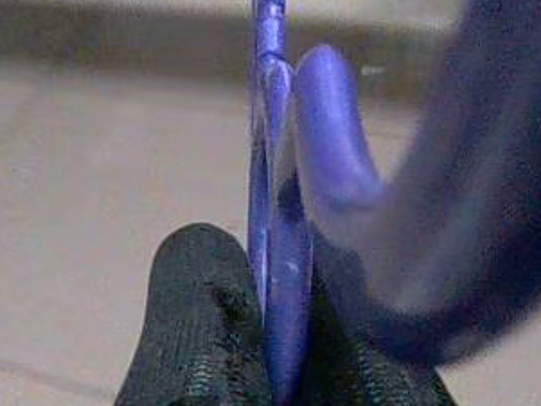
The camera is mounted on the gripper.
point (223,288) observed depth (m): 0.08
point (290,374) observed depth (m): 0.07
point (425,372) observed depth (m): 0.07
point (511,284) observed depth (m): 0.06
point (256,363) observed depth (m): 0.07
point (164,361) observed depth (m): 0.07
